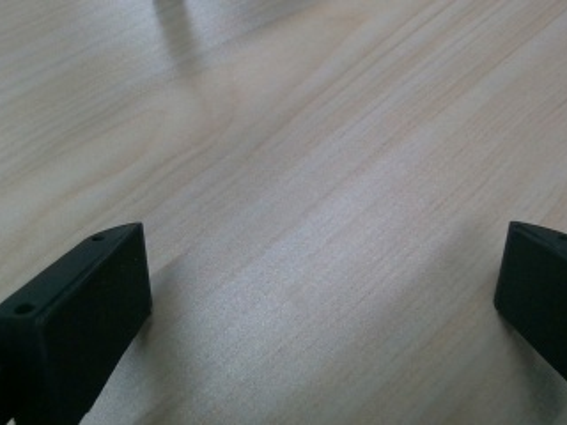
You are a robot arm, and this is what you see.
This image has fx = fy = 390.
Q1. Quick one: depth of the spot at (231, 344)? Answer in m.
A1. The spot at (231, 344) sits 0.115 meters from the camera.

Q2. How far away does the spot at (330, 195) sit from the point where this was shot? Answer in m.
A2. The distance from the camera to the spot at (330, 195) is 0.137 meters.

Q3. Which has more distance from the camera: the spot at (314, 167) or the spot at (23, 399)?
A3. Of the two, the spot at (23, 399) and the spot at (314, 167), the farther is the spot at (314, 167).

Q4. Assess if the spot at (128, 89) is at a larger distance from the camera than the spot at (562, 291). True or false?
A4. True

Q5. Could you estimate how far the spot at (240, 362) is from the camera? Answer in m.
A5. The spot at (240, 362) is at a depth of 0.112 meters.

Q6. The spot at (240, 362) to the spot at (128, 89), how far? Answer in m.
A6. As the crow flies, the spot at (240, 362) to the spot at (128, 89) is 0.126 meters.

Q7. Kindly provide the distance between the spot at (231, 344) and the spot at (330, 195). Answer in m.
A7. The vector from the spot at (231, 344) to the spot at (330, 195) has a length of 0.060 meters.

